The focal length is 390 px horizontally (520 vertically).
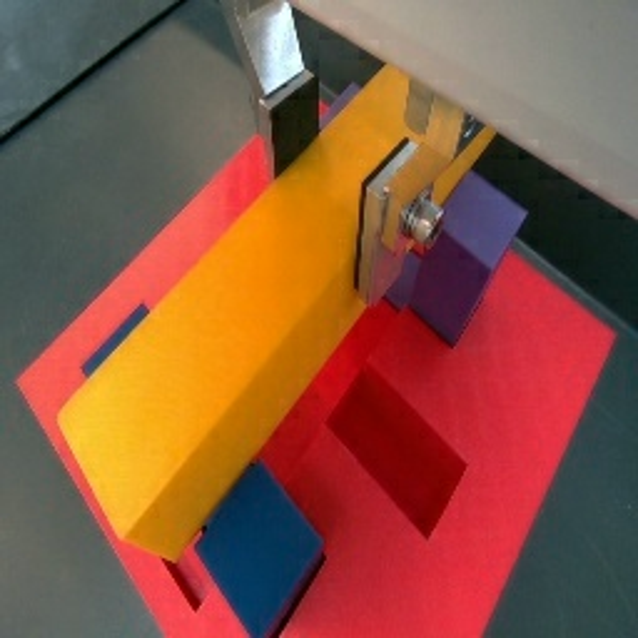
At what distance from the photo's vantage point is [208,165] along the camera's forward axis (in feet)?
1.090

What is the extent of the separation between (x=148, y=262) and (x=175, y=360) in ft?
0.455

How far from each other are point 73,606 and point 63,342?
112mm

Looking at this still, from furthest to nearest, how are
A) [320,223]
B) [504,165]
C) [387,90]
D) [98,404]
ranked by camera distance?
[504,165] > [387,90] > [320,223] > [98,404]

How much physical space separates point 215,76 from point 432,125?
32.8 cm

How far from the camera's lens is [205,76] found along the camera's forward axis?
14.66 inches

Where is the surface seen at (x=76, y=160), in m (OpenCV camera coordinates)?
(-0.206, -0.104, 0.337)

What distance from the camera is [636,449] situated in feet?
0.792

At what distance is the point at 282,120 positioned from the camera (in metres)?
0.129

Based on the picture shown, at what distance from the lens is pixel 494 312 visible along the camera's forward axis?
0.705 feet

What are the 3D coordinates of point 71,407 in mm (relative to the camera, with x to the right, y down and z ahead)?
(-66, 18, 105)

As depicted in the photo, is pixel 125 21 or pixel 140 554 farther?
pixel 125 21

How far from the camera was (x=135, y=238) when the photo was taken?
1.004 ft

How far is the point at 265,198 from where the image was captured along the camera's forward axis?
0.438 feet

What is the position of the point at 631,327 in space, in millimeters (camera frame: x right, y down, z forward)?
(224, 5, 269)

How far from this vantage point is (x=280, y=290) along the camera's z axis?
121 millimetres

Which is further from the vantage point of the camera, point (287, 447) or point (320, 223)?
point (287, 447)

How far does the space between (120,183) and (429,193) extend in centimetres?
29.7

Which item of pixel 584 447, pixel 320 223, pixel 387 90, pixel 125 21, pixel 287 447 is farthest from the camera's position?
pixel 125 21

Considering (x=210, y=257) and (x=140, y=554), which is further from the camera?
(x=140, y=554)

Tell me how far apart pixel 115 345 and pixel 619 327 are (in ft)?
1.035

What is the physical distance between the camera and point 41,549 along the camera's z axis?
227 millimetres

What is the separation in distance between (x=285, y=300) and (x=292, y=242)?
0.017 m
